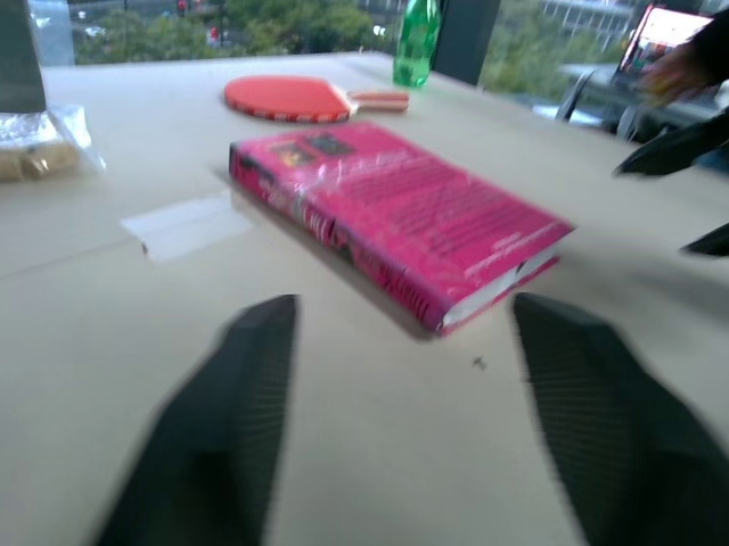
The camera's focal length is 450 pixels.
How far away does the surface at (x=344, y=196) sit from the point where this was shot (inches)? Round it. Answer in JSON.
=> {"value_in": 12}
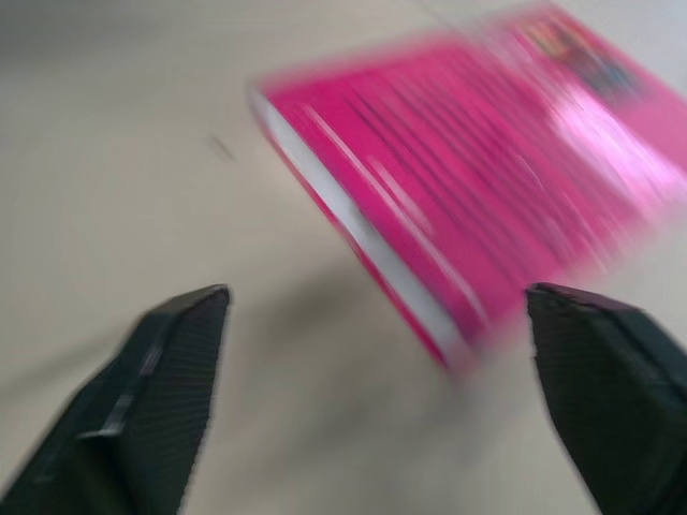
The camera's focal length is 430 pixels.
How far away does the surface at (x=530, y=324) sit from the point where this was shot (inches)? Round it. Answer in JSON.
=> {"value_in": 4}
